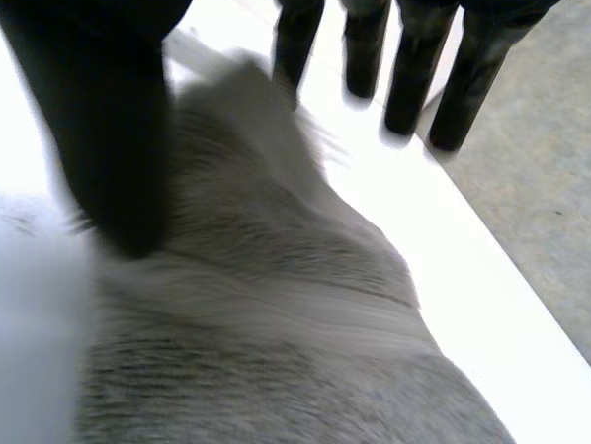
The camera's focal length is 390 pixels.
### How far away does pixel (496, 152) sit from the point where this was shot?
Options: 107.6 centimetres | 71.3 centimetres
71.3 centimetres

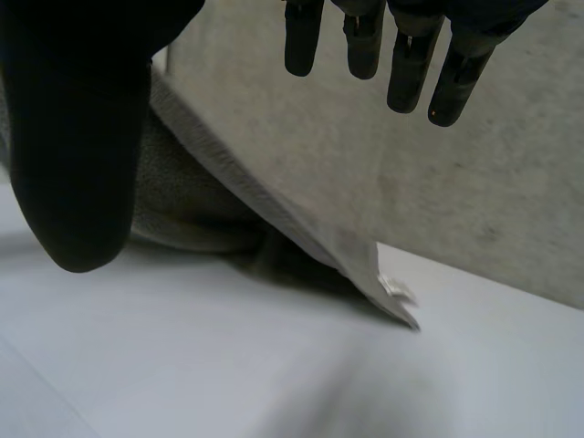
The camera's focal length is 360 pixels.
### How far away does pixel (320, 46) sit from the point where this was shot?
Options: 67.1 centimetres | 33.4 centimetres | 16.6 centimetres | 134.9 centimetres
67.1 centimetres

